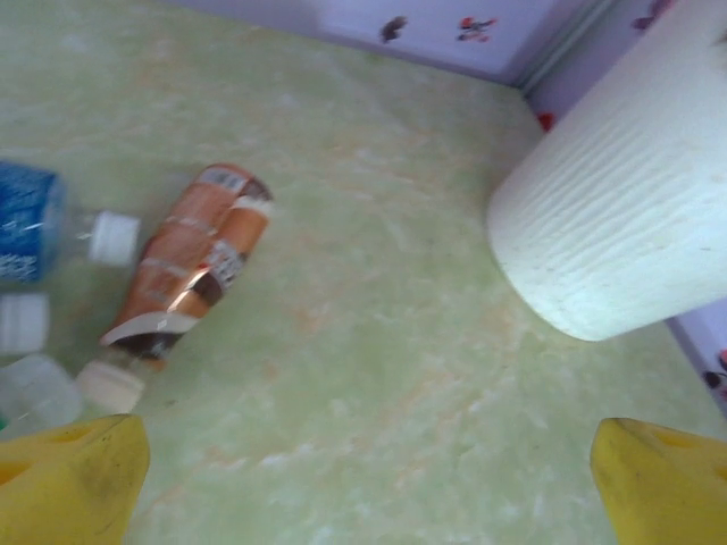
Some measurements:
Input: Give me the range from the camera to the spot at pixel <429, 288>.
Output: 41.8 cm.
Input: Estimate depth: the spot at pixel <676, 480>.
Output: 6.7 cm.
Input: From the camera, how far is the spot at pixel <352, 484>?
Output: 29.3 cm.
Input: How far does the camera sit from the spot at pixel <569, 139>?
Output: 41.4 cm.
